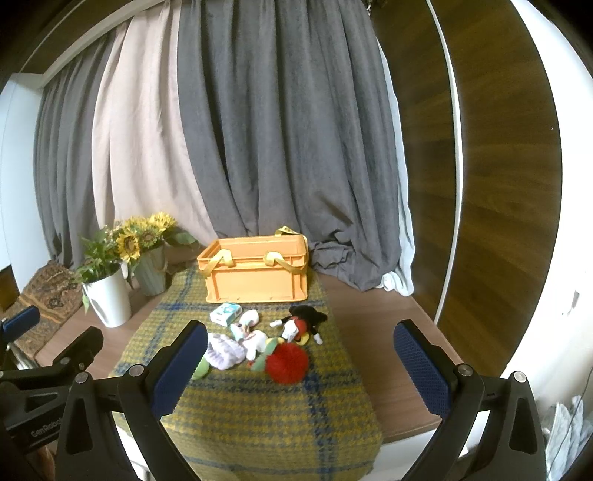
Euclidean distance the orange crate @ [256, 274] to the spot at pixel [426, 392] = 0.537 m.
front-most of the spot at pixel [104, 288], the spot at pixel [426, 392] = The spot at pixel [426, 392].
depth at the orange crate @ [256, 274] = 0.580 m.
viewer distance to the spot at pixel [188, 410] = 0.279 m.
distance from camera to the spot at pixel [188, 252] = 0.816 m.
the spot at pixel [172, 251] z distance from camera = 0.785 m.
Distance (the spot at pixel [431, 252], the spot at pixel [229, 404]) = 0.548 m.
